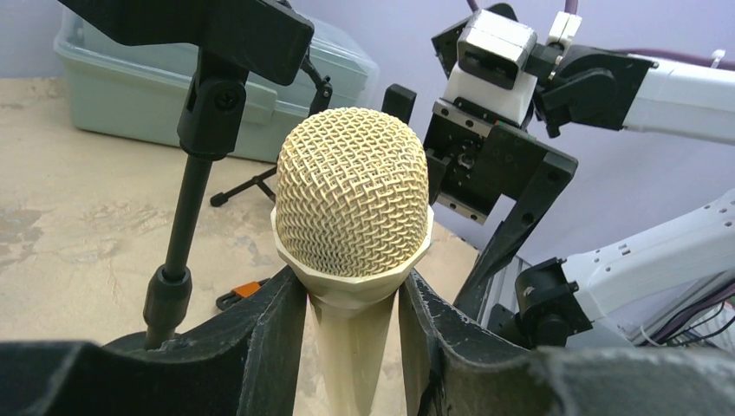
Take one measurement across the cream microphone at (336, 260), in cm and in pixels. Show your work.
Actual span ≈ 3.7 cm
Edges: (279, 253), (410, 269)
Span in the image = √((410 − 279)² + (269 − 253)²) = 132 px
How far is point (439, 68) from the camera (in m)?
0.689
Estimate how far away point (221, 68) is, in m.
0.150
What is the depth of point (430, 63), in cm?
69.3
